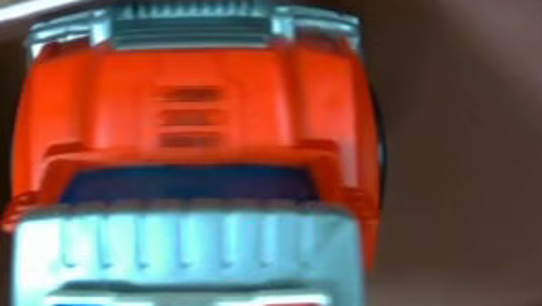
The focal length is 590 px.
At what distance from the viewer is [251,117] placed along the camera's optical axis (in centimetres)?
7.1

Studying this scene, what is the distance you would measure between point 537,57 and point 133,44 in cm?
15.9

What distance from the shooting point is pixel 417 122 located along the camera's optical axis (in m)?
0.195

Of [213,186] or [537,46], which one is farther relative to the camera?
[537,46]

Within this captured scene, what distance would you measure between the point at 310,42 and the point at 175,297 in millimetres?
41

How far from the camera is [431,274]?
208 millimetres

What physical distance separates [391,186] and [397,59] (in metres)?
0.041

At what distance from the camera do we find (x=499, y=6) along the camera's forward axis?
0.630 feet

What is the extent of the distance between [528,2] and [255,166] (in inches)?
6.11

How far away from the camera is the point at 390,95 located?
191 mm

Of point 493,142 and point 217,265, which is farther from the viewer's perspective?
point 493,142

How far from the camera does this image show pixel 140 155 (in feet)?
0.222

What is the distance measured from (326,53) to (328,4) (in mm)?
108

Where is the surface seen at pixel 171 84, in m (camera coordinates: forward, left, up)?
(0.072, 0.012, 0.008)

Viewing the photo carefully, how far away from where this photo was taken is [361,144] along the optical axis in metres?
0.075

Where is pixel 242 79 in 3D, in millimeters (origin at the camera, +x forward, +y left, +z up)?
(74, 4, 9)

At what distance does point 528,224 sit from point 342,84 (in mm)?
156

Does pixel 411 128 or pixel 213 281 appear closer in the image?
pixel 213 281

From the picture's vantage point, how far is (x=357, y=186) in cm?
7.2

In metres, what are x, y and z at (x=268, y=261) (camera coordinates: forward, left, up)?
(0.057, 0.000, -0.010)

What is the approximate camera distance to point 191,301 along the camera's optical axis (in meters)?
0.055
